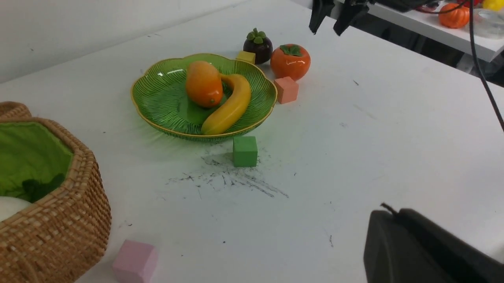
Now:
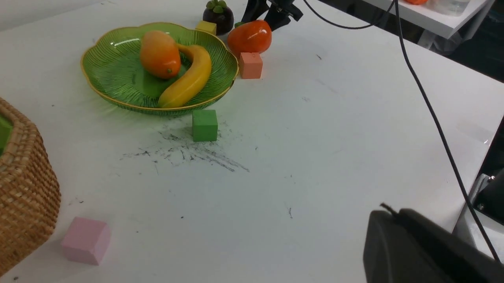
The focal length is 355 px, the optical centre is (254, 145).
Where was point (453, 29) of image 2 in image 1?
[495, 52]
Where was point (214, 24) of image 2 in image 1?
[253, 54]
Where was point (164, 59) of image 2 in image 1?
[208, 89]
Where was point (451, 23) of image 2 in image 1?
[493, 46]
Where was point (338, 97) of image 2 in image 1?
[376, 122]
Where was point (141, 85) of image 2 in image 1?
[185, 113]
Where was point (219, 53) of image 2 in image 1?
[258, 81]
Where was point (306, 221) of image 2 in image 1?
[347, 250]
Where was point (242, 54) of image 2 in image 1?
[280, 80]
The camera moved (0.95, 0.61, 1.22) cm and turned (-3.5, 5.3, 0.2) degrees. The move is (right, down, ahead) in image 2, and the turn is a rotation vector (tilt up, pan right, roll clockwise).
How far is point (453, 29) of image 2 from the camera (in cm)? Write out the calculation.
In image 1: (495, 52)
Lens distortion: small
With the camera's turn undone = (495, 52) rotated by (3.5, -5.3, -0.2) degrees = (453, 34)
Shift in y = 34 − 29 = 5 px, too small to triangulate
Estimated depth ≈ 90.3 cm
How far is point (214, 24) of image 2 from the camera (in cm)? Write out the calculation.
In image 1: (253, 54)
Lens distortion: small
With the camera's turn undone = (253, 54) rotated by (3.5, -5.3, -0.2) degrees = (219, 30)
Shift in y = 30 − 24 = 6 px, too small to triangulate
Estimated depth ≈ 69.9 cm
